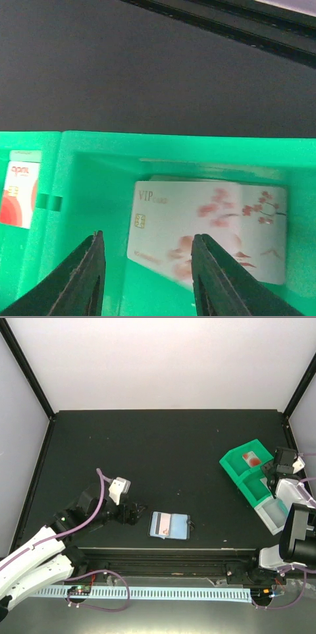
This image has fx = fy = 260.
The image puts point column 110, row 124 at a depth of 21 centimeters.
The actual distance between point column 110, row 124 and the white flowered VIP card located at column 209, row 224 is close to 11 centimeters.
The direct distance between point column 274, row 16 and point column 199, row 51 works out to 6 centimeters.
